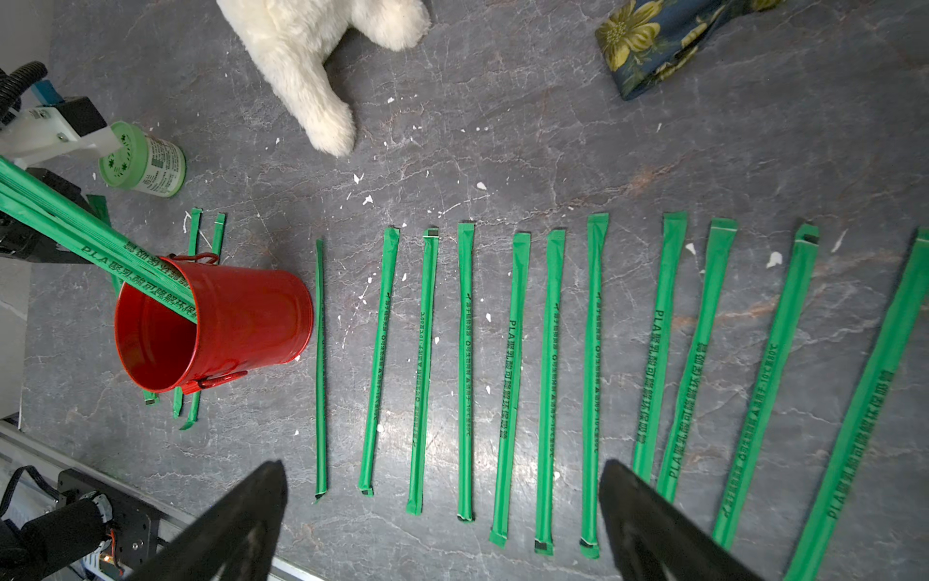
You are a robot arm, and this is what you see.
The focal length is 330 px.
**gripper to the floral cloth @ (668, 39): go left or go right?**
From what I can see, right.

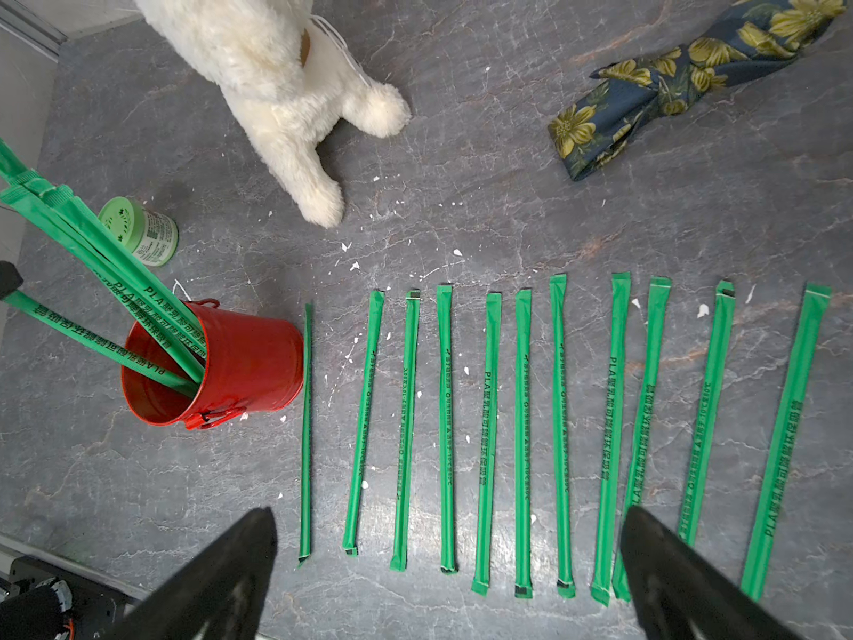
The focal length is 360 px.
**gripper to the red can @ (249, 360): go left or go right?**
From what I can see, left.

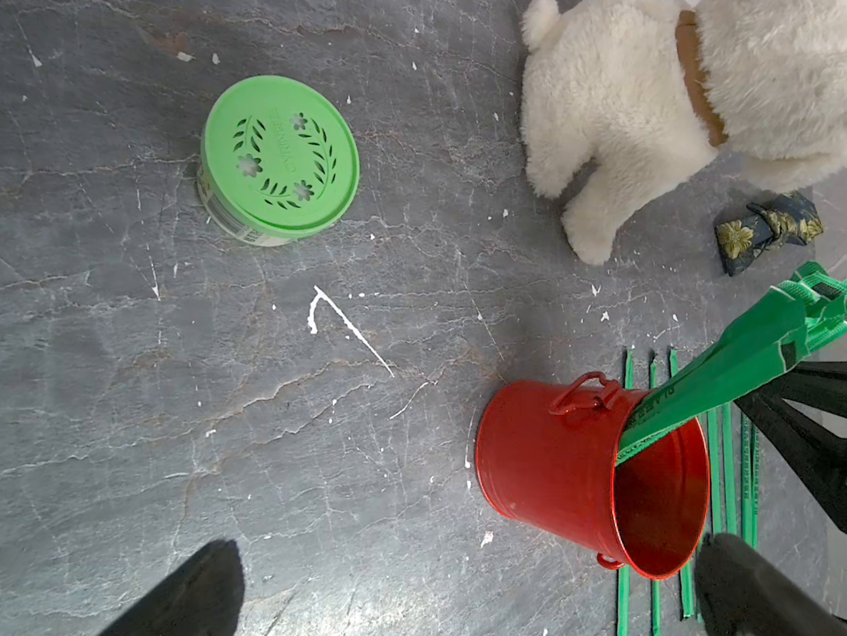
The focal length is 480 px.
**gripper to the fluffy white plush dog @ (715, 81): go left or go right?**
From what I can see, right.

